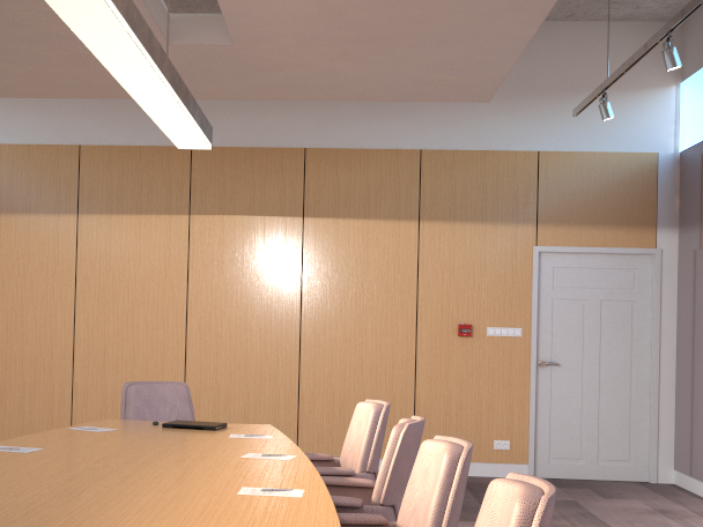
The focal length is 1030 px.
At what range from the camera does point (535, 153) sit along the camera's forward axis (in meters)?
9.78

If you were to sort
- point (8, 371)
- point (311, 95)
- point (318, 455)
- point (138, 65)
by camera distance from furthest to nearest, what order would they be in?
point (8, 371) > point (311, 95) > point (318, 455) > point (138, 65)

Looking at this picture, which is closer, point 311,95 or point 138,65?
point 138,65

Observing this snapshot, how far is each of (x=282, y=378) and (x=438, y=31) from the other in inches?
174

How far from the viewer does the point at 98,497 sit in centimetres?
341

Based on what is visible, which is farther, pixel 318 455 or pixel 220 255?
pixel 220 255

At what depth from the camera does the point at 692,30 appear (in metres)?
9.63

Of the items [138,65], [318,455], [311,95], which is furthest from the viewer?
[311,95]

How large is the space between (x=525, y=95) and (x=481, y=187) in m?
0.95

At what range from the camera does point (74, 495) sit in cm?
344

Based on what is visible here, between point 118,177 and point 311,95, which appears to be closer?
point 311,95

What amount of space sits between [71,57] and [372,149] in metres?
3.69

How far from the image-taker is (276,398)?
961cm

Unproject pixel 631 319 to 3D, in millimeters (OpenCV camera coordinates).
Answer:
(2583, 526, 9759)

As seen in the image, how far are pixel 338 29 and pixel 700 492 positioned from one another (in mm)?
5345

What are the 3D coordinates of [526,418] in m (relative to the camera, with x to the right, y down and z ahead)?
(1.61, 1.44, 9.63)

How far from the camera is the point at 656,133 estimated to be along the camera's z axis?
9.81m

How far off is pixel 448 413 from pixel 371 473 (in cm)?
434

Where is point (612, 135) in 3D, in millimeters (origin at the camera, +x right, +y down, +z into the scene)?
(2397, -1175, 9807)

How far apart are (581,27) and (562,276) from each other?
2.33m

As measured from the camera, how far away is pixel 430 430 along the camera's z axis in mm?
9613

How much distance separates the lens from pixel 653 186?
9.78 m

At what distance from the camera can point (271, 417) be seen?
9.60 meters
